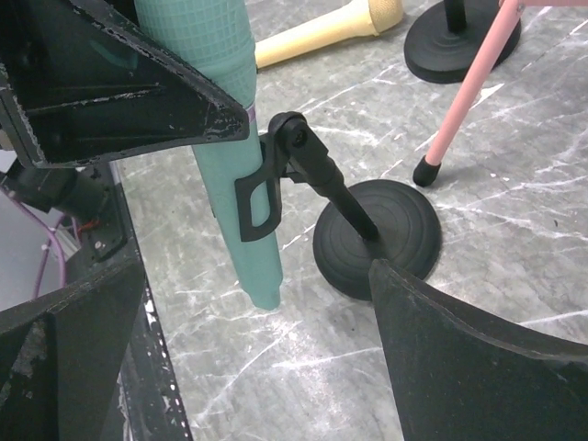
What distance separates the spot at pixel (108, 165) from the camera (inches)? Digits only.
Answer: 24.2
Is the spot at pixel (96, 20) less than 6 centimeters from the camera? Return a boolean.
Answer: false
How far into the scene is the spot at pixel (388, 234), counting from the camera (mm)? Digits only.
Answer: 354
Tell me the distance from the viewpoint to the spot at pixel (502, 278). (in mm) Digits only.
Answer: 316
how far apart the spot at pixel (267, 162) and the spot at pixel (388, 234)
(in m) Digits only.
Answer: 0.181
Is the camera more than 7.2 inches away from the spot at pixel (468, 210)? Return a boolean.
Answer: true
